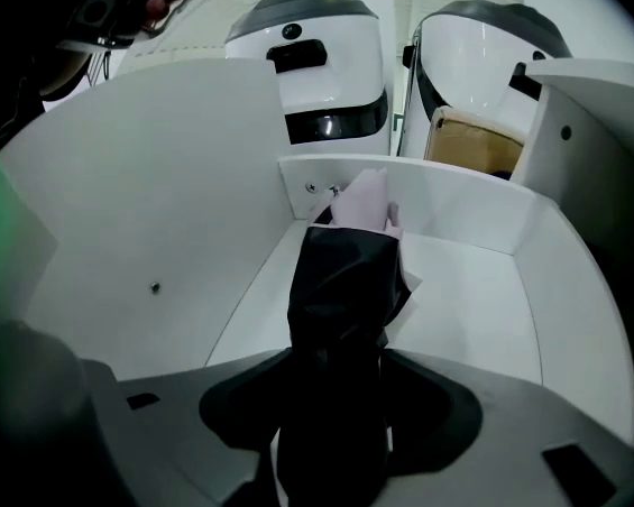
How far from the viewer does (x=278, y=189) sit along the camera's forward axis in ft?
0.564

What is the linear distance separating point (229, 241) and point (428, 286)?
0.537 ft

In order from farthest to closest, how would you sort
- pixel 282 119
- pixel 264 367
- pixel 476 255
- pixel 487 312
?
pixel 282 119
pixel 476 255
pixel 487 312
pixel 264 367

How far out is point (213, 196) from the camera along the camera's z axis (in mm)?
111

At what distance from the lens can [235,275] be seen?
13.6cm

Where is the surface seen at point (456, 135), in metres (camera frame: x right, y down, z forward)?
(0.213, -0.194, 0.187)

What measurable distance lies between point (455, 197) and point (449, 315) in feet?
0.341

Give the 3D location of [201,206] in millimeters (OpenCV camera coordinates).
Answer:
(-78, -32, 103)

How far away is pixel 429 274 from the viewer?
12.6 centimetres

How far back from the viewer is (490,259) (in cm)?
11.8

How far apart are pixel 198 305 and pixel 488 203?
0.255 metres

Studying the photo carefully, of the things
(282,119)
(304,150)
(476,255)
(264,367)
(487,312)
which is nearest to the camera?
(264,367)

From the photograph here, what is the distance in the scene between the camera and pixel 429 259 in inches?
5.35

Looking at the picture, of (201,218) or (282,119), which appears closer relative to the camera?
(201,218)

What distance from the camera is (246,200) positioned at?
138mm

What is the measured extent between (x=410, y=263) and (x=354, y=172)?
0.316ft

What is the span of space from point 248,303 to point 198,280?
0.048 metres

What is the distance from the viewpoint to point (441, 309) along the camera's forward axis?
0.105m

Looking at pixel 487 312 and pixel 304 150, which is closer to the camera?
pixel 487 312

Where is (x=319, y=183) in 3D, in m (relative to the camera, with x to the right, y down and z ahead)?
(0.001, -0.070, 0.163)

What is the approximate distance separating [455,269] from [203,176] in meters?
0.211

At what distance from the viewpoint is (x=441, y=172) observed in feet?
0.367

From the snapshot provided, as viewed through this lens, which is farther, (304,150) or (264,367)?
(304,150)
